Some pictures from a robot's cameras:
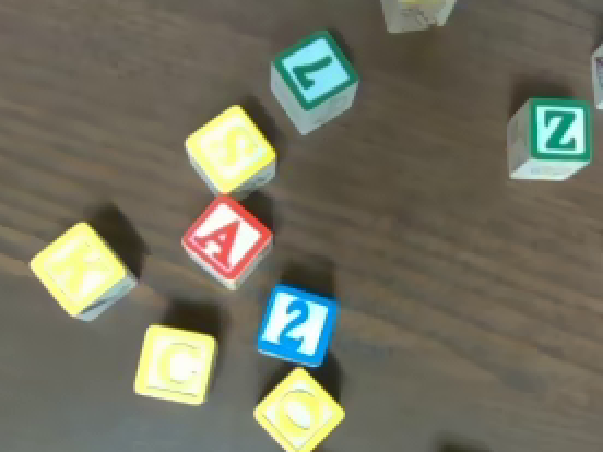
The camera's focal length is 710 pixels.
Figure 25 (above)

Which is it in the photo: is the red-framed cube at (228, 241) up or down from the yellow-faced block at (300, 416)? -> up
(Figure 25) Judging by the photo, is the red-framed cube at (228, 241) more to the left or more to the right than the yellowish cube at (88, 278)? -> right
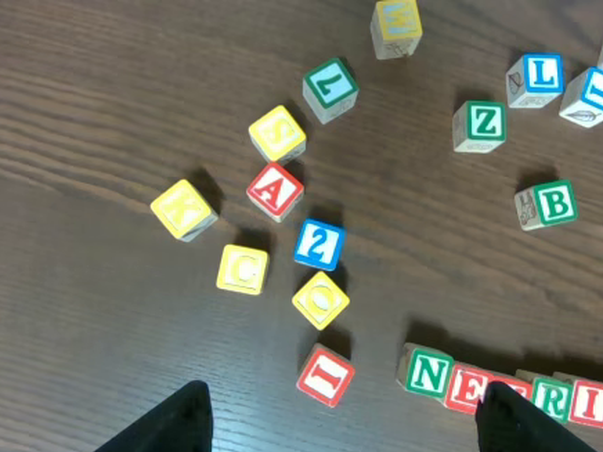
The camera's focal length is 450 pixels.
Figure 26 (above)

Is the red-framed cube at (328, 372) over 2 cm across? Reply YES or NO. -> YES
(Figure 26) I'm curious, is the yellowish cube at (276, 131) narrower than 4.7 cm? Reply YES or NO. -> YES
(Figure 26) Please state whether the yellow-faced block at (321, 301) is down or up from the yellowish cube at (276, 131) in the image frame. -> down
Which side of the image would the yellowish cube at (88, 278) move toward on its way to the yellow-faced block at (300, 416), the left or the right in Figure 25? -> right
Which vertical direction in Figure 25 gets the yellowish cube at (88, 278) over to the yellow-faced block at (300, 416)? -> down
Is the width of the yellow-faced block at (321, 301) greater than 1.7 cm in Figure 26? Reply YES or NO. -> YES
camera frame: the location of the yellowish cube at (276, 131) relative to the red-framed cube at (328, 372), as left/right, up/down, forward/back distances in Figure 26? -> left: 3.7 cm, up: 16.5 cm, forward: 0.9 cm
